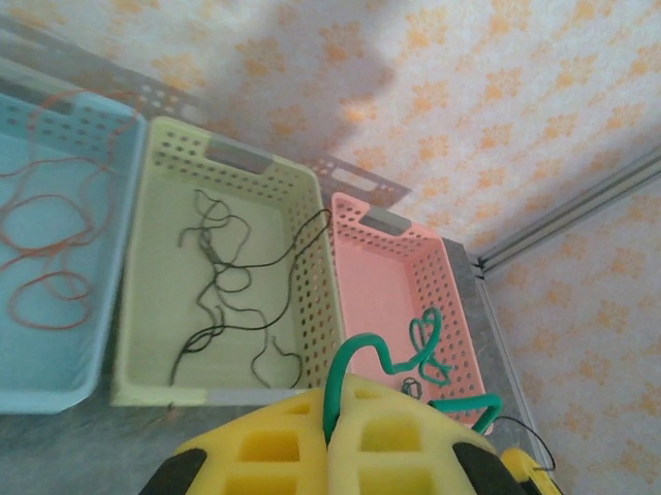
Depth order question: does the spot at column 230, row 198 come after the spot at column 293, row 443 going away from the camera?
Yes.
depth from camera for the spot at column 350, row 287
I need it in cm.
57.9
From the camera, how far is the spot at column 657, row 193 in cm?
66.4
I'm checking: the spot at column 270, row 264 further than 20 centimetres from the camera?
Yes.
